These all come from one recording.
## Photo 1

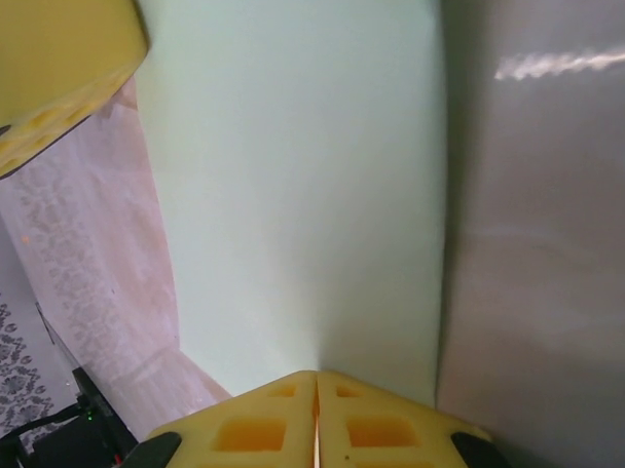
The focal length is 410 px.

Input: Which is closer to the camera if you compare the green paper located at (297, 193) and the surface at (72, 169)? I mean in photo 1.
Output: The green paper located at (297, 193).
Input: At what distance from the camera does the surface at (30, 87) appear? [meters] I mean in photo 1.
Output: 0.073 m.
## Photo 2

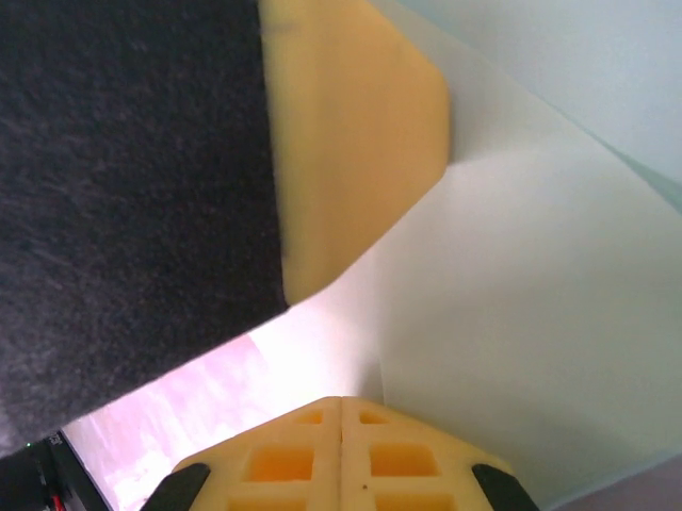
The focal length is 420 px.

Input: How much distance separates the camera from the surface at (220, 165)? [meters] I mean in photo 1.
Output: 0.091 m.
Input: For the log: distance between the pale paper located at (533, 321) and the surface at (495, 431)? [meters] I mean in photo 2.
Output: 0.023 m.
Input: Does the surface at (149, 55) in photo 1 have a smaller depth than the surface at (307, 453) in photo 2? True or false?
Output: False.
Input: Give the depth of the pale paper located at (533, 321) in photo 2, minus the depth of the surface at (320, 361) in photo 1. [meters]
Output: -0.022 m.
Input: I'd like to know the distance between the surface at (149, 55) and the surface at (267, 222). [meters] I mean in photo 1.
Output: 0.052 m.
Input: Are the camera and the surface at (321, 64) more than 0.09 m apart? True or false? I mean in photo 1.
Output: False.
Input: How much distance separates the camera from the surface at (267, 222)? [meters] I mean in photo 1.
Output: 0.085 m.
